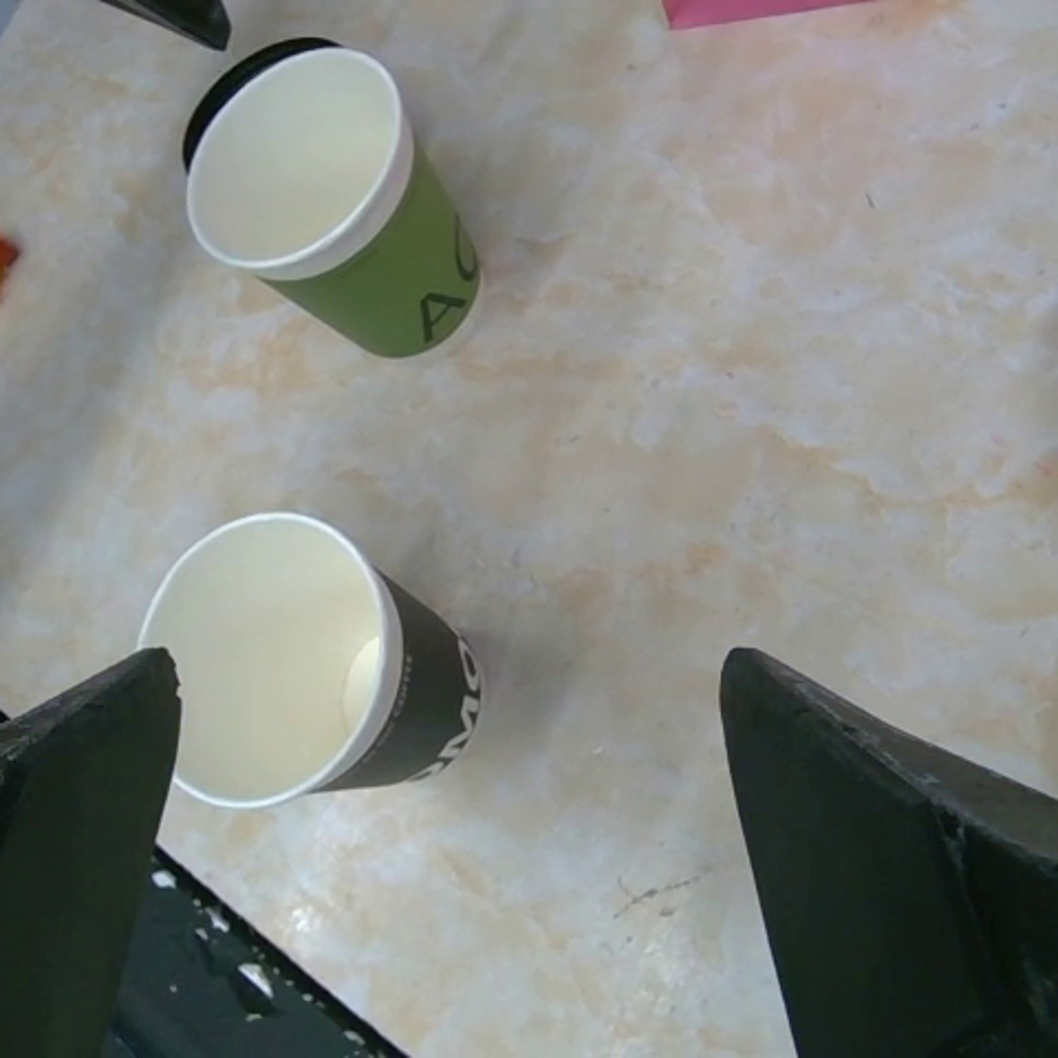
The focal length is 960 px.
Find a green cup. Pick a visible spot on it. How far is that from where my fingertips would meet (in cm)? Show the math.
Where the fingertips would meet: pixel (449, 667), depth ≈ 14.9 cm
Green cup: pixel (366, 254), depth ≈ 33.3 cm
Ahead = object depth - fingertip depth = 33.3 - 14.9 = 18.4 cm
Right of the fingertips ≈ -3.4 cm
Down from the fingertips ≈ -11.9 cm
Straight-line distance = sqrt(ahead^2 + right^2 + down^2) = sqrt(18.4^2 + (-3.4)^2 + (-11.9)^2) = 22.2 cm
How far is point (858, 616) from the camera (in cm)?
32.3
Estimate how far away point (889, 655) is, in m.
0.315
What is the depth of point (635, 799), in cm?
33.4
